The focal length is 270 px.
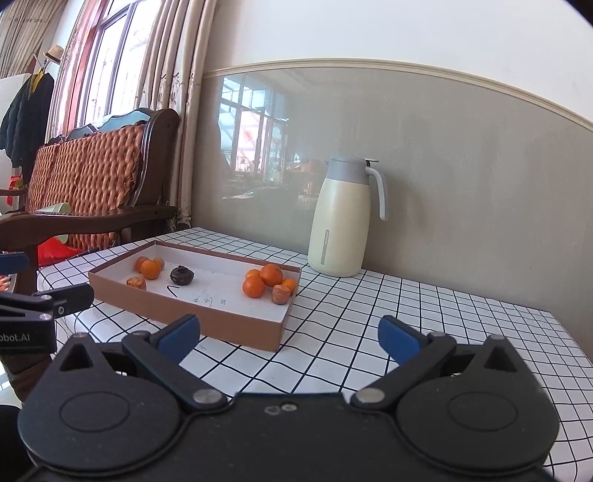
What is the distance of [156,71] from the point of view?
31.68 inches

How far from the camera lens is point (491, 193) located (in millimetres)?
562

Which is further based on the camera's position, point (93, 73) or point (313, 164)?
point (93, 73)

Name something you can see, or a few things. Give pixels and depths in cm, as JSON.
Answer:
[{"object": "shallow brown cardboard tray", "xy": [208, 315], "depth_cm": 34.8}, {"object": "cream thermos jug", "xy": [339, 219], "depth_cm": 60.2}, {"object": "dark round fruit", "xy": [182, 275], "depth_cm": 48.2}]

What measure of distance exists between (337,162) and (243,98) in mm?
440

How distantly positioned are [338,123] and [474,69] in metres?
0.44

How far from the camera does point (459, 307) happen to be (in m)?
0.53

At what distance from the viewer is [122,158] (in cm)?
80.3

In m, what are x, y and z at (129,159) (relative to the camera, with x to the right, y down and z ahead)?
(-0.541, -0.310, 0.785)

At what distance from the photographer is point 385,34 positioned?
23.02 inches

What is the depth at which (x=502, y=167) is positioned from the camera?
533 millimetres

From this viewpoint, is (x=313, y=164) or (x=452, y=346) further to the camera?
(x=313, y=164)

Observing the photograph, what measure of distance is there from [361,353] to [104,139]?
1170 mm

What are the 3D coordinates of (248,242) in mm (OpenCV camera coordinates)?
(-125, -29, 822)

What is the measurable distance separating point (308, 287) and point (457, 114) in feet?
1.90

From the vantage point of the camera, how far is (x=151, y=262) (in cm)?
48.3

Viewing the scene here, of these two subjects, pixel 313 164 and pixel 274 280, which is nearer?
pixel 274 280

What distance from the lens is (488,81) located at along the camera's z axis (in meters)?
0.49
